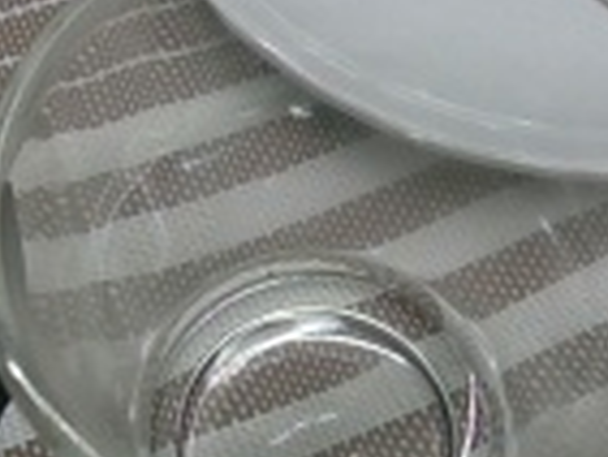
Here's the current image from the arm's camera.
In this image, the depth of the surface at (217, 347) is roughly 6.3 in.
The surface at (441, 411) is at a depth of 6.1 in.
The surface at (166, 260) lies at roughly 5.6 in from the camera.
From where the picture was taken, the surface at (381, 420) is about 6.1 in away.
The surface at (485, 398) has a depth from the camera of 6.0 in.
In the real scene, the surface at (200, 381) and the surface at (381, 420) are separated by 1.2 in, point to point.
